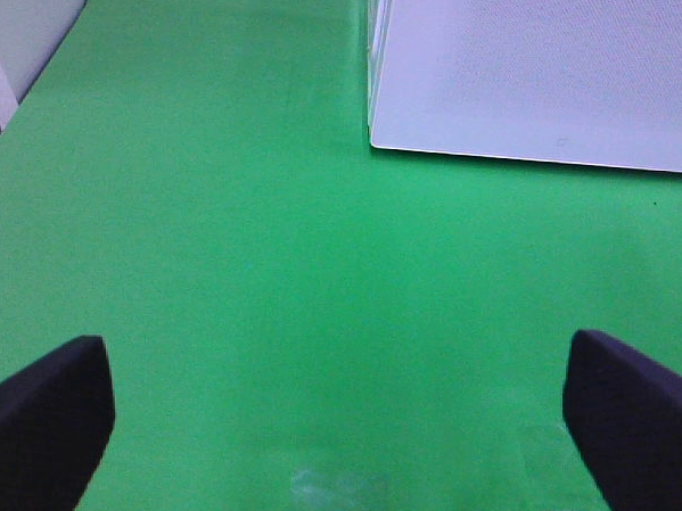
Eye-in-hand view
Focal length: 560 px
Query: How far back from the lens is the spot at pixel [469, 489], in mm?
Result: 355 mm.
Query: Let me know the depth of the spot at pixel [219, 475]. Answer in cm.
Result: 35.2 cm.
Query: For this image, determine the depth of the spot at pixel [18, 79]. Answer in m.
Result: 0.576 m.
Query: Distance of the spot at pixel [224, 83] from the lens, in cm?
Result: 60.7 cm.
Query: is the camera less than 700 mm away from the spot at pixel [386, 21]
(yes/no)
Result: Yes.
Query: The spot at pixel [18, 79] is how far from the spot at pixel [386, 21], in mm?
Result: 390 mm.
